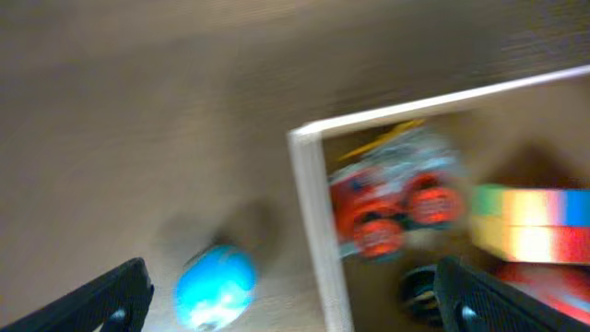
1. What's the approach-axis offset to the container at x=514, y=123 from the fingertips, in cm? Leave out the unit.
16.9
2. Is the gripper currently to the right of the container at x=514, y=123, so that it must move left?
nope
